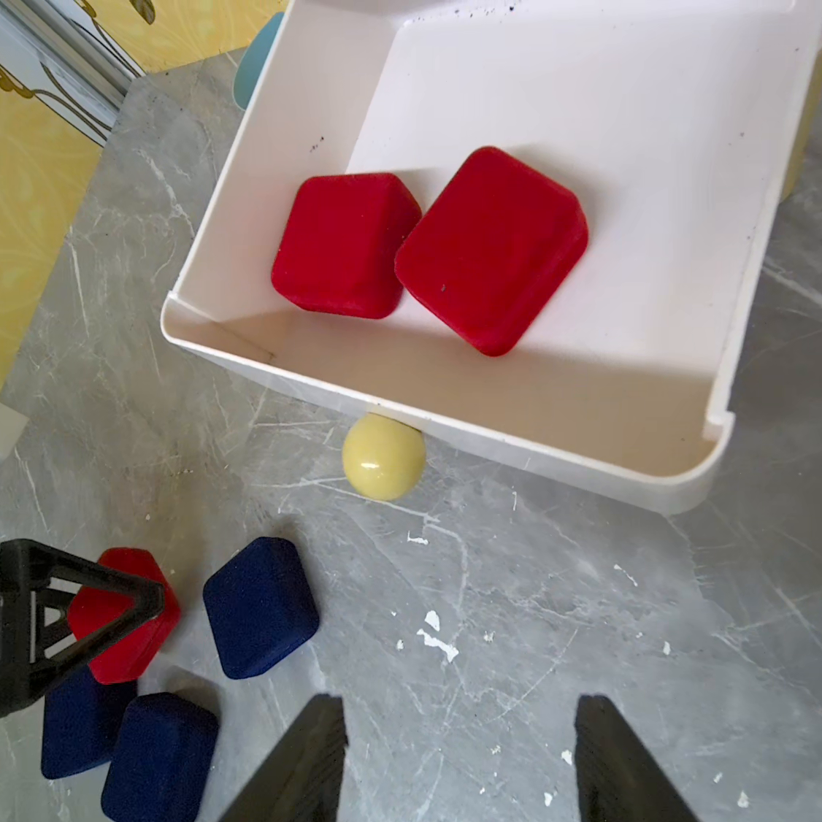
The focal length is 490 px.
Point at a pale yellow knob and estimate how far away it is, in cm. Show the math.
Position in the image: (384, 448)
Opposite edges: (343, 446), (422, 472)
Size in the image = sqrt((422 - 343)^2 + (472 - 446)^2) = 83 px
Real size ≈ 2.8 cm
Distance = focal length * real size / size in the image = 490 * 2.8 / 83 = 16.5 cm
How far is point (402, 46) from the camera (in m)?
0.25
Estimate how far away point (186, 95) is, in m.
0.51
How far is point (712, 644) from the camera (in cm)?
20.1
